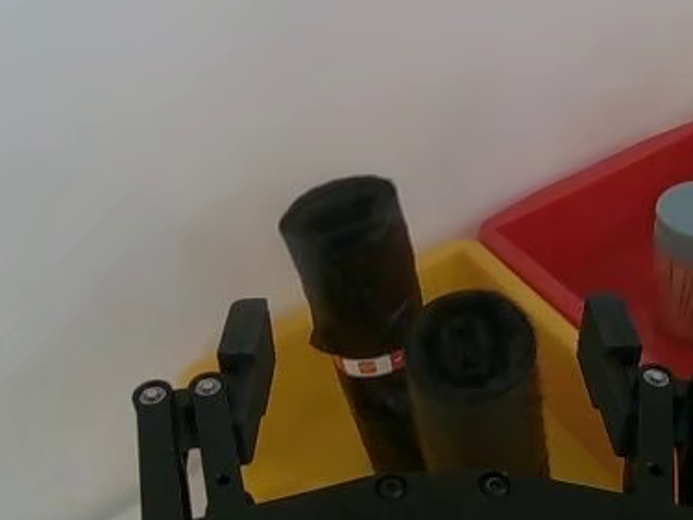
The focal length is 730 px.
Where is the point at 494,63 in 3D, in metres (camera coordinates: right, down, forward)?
(0.081, -0.107, 0.388)

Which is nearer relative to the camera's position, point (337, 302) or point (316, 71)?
point (337, 302)

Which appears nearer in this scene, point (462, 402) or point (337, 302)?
point (462, 402)

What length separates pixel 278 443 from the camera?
0.391m

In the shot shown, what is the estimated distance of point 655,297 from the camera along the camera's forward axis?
42.9 centimetres

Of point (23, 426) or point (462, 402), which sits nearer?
point (462, 402)

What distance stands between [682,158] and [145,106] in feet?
1.089

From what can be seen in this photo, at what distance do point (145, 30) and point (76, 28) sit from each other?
0.026m

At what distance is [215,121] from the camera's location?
329 mm

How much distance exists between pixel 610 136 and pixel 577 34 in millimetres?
78

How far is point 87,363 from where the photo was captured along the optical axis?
0.349 meters

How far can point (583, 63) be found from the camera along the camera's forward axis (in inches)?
16.39

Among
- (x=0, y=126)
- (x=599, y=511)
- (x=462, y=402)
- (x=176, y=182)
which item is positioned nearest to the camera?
(x=599, y=511)

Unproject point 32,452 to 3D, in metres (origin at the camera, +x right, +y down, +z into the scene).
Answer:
(-0.148, 0.091, 0.357)

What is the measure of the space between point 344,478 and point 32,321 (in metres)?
0.176

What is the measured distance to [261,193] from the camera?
355 millimetres

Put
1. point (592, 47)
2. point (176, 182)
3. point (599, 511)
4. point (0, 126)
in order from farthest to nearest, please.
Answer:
point (592, 47)
point (176, 182)
point (0, 126)
point (599, 511)

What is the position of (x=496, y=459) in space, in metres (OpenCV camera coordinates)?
(0.045, 0.060, 0.217)

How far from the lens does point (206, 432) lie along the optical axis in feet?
0.470

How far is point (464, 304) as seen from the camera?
0.767 feet

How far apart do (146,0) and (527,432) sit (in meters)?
0.219

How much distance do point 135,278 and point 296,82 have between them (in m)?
0.116

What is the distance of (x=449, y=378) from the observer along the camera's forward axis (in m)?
0.213
